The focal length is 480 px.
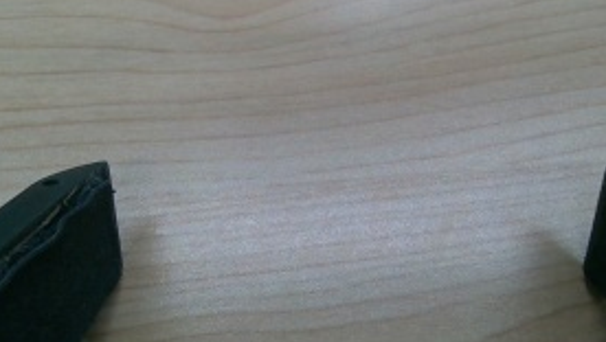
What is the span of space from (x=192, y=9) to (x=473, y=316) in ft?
0.376

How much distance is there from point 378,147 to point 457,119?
0.023m

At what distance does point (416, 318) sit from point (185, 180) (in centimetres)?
6.4

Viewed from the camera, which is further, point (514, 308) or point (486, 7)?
point (486, 7)

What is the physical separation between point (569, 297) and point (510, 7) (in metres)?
0.087

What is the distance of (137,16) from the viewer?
0.143 metres

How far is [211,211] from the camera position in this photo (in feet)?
0.378

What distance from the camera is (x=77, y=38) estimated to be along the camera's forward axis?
0.139m

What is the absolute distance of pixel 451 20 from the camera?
141mm

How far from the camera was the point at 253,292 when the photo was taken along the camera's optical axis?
4.20 inches

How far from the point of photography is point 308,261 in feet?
0.360

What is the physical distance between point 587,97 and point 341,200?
74mm

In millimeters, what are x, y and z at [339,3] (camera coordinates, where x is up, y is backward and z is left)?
(51, -144, -11)

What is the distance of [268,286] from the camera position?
0.352 feet

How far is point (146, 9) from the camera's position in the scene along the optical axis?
5.66 inches

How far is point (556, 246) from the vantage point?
0.111 m

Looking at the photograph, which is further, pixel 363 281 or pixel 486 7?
pixel 486 7

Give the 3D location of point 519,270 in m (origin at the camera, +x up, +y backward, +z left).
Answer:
(-0.023, -0.108, -0.049)

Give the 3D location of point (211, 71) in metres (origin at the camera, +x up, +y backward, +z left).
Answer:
(0.028, -0.134, 0.026)

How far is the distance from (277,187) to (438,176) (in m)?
0.040
